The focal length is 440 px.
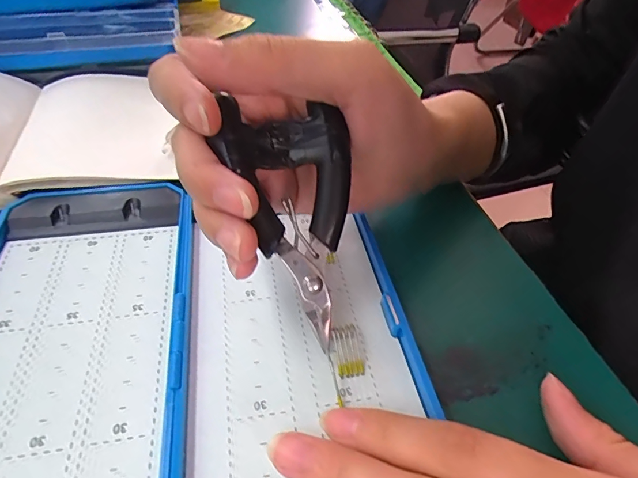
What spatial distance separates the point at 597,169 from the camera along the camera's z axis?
246mm

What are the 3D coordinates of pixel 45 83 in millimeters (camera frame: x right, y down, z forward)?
(-201, -114, 319)

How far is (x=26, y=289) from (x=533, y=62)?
0.34m

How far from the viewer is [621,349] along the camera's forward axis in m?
0.18

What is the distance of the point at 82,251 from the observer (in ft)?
0.68

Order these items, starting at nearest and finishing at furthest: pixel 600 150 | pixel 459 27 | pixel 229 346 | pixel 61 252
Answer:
pixel 229 346, pixel 61 252, pixel 600 150, pixel 459 27

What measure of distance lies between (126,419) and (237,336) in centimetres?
4.8

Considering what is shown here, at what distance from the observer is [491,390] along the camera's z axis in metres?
0.16

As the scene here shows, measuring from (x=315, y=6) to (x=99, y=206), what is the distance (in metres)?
0.69

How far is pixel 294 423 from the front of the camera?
0.15 m

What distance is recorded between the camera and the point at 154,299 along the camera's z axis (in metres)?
0.19

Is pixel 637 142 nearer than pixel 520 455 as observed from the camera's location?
No

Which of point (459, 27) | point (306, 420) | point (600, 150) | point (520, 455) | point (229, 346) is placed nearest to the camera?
point (520, 455)

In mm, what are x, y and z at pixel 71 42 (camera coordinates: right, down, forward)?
(-169, -134, 297)

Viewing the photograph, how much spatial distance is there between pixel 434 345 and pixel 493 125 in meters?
0.12

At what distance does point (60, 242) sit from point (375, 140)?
15.8 cm

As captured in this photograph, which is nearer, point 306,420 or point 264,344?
point 306,420

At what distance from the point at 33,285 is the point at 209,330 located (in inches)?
3.28

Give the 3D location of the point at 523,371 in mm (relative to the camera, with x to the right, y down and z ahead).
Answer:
(80, 51, 170)

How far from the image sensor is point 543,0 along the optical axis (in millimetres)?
1818

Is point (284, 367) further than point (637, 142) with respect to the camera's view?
No

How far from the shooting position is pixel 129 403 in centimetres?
15.3

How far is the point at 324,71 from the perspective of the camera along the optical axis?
142 millimetres
